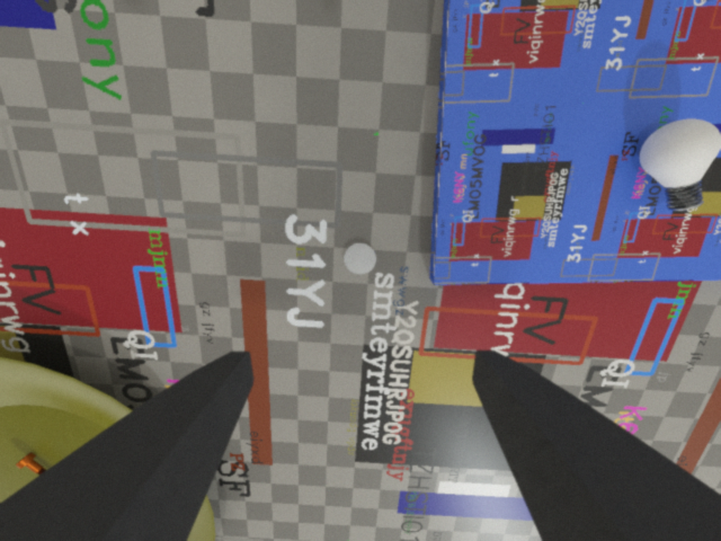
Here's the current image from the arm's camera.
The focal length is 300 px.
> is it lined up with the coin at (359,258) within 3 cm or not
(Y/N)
Y.
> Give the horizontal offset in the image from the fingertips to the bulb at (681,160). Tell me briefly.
13.4 cm to the right.
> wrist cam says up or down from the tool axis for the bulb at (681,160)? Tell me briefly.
Needs to go up.
